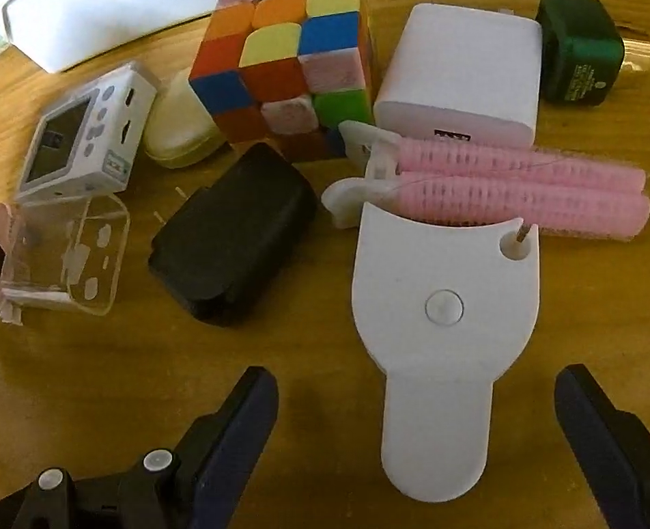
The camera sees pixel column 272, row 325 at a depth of 14.1 centimetres.
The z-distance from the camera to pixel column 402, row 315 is 11.4 centimetres.
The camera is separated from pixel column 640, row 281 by 11.3 centimetres.
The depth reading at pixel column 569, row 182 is 11.2 centimetres.
